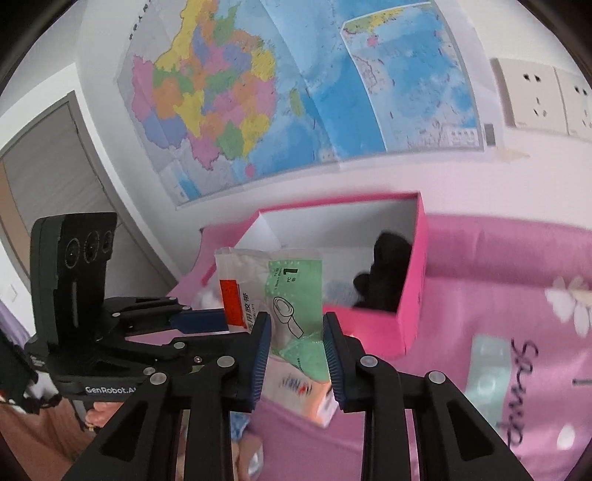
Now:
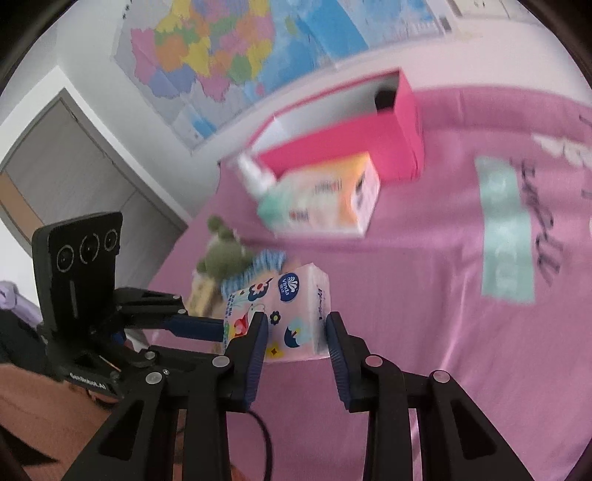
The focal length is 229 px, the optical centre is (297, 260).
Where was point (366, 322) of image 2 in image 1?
out of view
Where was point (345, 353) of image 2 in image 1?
on the gripper
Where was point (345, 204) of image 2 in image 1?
[309, 416]
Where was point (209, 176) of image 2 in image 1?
[191, 238]
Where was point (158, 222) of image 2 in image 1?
[139, 262]
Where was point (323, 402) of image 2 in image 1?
out of view
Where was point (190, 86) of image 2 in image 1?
[180, 142]
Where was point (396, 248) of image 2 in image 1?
[356, 449]
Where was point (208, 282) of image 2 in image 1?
hidden
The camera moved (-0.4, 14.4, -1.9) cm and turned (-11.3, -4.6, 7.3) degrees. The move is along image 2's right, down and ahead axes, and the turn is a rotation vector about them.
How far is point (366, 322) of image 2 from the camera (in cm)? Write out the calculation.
In image 1: out of view, so can't triangulate
Depth by eye ≈ 17.2 cm
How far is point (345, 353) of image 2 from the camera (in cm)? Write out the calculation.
In image 1: it moves with the camera, so can't triangulate
Depth by eye ≈ 8.4 cm
